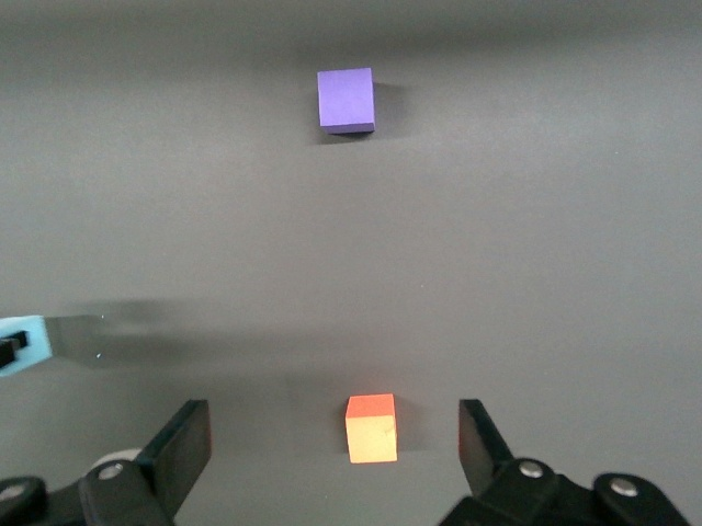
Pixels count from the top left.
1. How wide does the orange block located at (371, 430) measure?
61 mm
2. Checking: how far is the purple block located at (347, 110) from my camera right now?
482 mm
